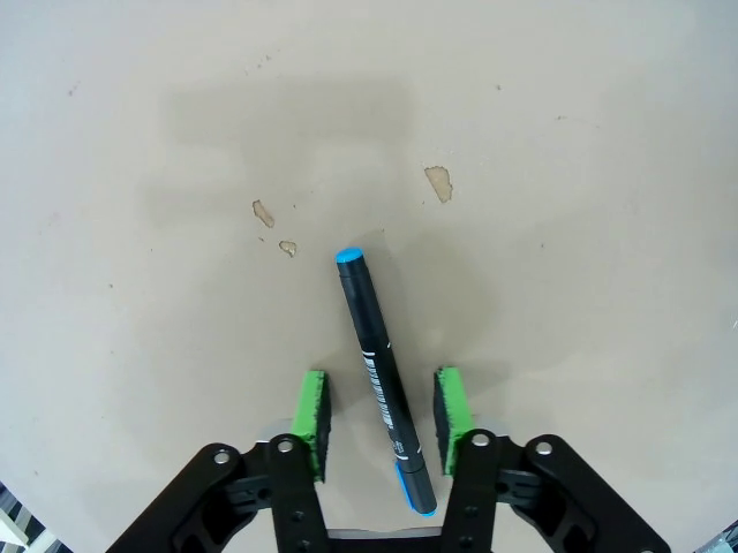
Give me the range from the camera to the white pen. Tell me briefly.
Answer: I can't find the white pen in this picture.
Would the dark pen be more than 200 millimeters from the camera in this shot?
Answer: No
